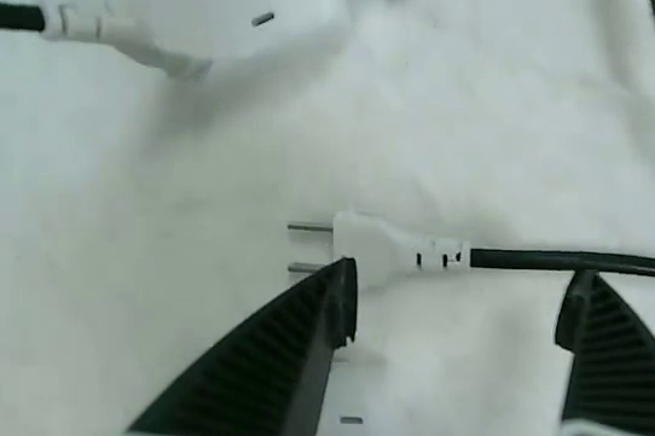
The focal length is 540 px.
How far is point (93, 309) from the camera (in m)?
0.192
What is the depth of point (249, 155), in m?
0.169
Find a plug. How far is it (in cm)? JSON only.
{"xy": [384, 253], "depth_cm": 16.2}
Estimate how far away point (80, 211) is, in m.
0.188
